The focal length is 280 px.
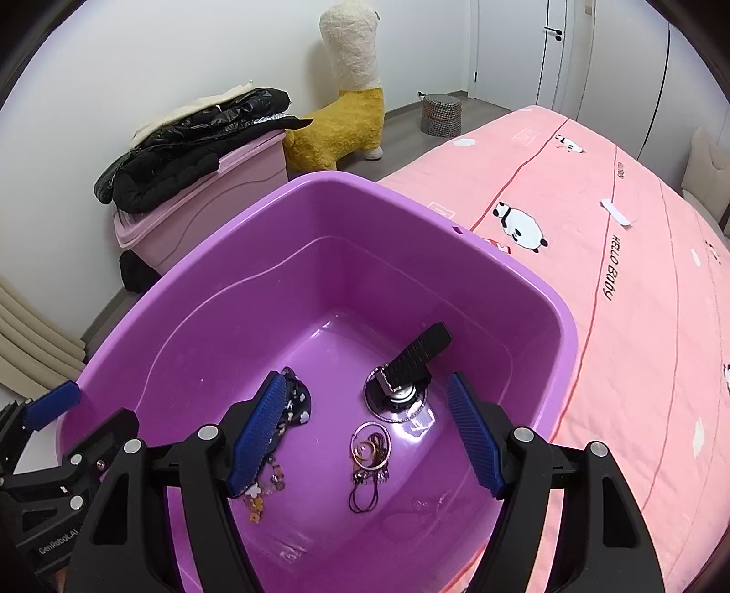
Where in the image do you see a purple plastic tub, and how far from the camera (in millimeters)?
(566,328), 140 millimeters

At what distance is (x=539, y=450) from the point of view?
62 mm

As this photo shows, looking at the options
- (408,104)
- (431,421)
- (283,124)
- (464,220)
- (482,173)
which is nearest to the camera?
(431,421)

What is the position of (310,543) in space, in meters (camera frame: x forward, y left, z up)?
(0.219, 0.060, -0.249)

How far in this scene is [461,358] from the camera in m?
0.255

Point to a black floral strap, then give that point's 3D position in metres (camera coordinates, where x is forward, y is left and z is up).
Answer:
[296, 404], at (0.281, 0.075, -0.099)

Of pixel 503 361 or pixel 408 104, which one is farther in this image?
pixel 408 104

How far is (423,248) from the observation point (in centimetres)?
20.5

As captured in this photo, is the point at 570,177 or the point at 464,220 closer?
the point at 464,220

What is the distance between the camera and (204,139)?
0.646 metres

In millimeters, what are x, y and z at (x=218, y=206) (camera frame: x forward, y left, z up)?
(784, 486, 345)

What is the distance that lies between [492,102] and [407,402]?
2.950 metres

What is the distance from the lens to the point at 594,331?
1.039ft

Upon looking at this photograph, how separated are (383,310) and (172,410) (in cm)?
24.5

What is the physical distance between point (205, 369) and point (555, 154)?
0.900m

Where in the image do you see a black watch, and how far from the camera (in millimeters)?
(411, 359), 226 millimeters

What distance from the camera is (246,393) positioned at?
0.972 feet

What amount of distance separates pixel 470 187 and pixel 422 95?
2.026m

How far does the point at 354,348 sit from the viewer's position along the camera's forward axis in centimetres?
33.2

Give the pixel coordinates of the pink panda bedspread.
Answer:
(616, 274)

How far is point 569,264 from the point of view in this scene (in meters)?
0.378
